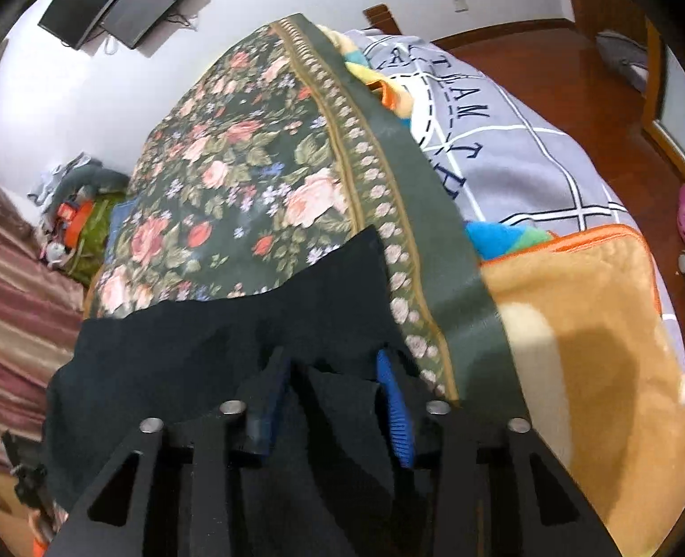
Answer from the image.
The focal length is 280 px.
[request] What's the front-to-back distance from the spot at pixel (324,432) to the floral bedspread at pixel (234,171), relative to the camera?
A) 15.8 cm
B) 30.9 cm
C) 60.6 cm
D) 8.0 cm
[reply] A)
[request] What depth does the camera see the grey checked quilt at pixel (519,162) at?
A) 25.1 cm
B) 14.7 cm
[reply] B)
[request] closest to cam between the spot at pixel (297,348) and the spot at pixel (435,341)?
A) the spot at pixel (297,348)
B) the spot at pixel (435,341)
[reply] B)
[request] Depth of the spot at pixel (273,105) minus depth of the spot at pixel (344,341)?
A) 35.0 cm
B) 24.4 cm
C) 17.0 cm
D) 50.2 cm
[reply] C)
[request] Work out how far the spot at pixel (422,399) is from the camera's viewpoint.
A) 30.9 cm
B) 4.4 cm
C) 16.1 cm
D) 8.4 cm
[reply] D)
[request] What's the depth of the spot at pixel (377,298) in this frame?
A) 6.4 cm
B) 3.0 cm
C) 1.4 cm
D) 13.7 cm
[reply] D)
